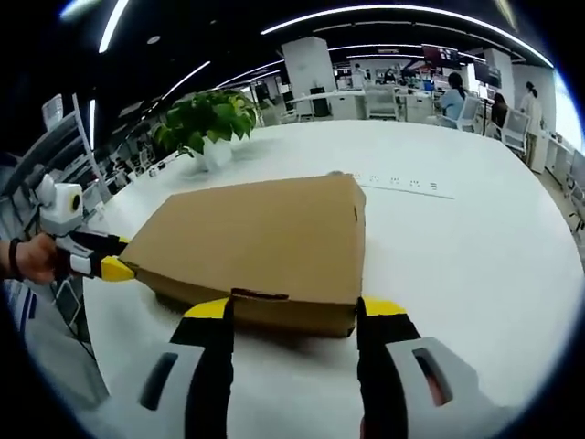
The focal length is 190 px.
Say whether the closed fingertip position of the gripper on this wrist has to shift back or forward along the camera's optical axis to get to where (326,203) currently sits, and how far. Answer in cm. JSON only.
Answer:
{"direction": "forward", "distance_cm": 4.3}

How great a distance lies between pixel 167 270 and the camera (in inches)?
5.72

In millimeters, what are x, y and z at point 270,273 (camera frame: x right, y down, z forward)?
(-15, 38, 123)

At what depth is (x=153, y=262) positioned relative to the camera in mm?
158

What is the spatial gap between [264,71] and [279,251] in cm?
618.7

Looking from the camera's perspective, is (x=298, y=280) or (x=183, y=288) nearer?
(x=298, y=280)

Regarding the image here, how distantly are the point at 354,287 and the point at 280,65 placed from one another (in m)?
6.152

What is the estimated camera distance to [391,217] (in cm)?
26.7

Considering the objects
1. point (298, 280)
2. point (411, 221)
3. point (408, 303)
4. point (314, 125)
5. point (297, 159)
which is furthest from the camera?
point (314, 125)

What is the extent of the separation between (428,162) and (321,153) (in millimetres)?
295

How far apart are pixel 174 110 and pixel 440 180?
2.364ft

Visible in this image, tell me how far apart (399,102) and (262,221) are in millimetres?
2992

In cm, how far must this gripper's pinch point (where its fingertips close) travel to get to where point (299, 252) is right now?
3.1

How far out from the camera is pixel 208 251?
0.501 ft

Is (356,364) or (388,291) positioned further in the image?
(388,291)

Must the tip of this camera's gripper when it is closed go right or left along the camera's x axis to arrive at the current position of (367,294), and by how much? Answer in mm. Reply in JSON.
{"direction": "right", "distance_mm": 69}

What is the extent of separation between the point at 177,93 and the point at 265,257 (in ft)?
21.209

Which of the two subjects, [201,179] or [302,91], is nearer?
[201,179]

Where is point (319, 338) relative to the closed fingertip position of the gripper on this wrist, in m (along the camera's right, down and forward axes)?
(0.014, 0.064, 0.032)

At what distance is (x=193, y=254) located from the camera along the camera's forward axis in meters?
0.154

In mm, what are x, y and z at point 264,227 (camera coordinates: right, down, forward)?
(-24, 9, 162)

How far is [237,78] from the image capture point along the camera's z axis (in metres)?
4.536

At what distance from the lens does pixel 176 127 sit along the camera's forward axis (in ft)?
1.526

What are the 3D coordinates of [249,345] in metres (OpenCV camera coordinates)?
(-0.045, 0.135, 0.166)

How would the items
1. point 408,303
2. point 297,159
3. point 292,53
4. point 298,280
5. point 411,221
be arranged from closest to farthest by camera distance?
point 298,280
point 408,303
point 411,221
point 297,159
point 292,53

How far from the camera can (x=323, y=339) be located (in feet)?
0.519

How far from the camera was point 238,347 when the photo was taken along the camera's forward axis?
165 millimetres
